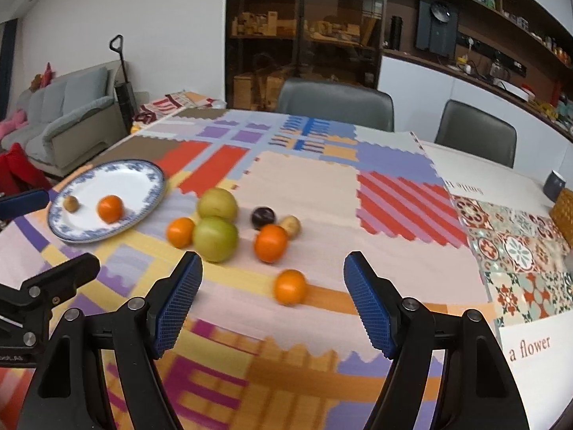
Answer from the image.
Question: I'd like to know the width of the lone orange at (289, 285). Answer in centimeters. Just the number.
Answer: 3.2

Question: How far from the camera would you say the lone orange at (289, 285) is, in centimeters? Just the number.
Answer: 20.4

